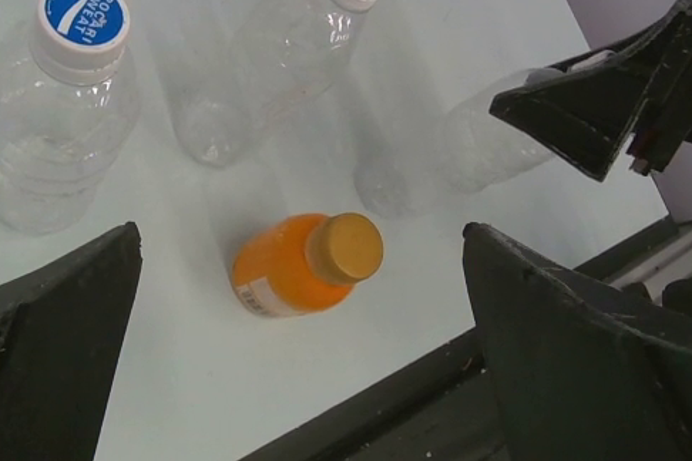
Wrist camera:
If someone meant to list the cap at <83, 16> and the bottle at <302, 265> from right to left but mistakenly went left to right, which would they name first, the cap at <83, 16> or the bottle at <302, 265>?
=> the cap
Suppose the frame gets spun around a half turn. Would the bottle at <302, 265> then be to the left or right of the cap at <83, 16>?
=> left
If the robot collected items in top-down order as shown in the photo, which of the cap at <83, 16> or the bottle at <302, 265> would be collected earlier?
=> the cap
